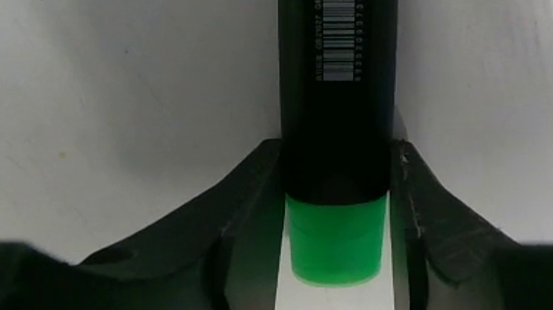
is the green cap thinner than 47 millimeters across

yes

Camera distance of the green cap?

142 millimeters

